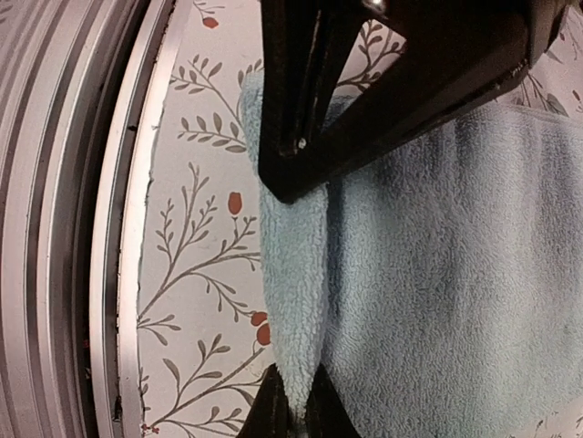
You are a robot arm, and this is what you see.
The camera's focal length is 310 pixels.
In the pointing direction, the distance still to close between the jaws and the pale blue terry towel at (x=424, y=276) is 2.8 centimetres.
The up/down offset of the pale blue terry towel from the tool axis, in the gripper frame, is 1.9 centimetres up.
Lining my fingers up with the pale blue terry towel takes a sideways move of 4.9 centimetres right.
